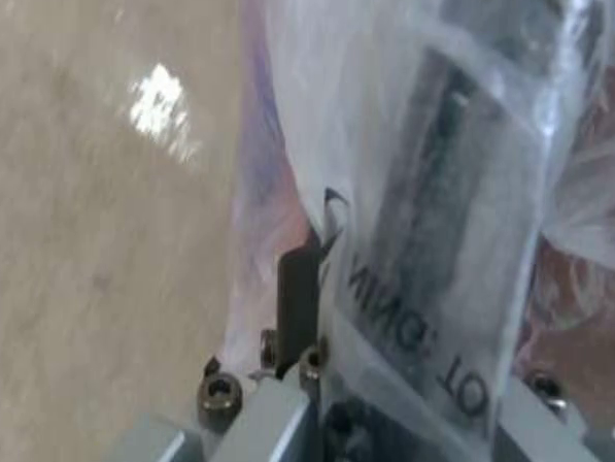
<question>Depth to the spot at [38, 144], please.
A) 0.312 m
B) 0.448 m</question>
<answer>B)</answer>
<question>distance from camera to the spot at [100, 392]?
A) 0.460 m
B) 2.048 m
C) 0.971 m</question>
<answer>A)</answer>
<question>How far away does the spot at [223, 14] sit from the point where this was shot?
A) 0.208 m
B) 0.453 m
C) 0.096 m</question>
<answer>B)</answer>
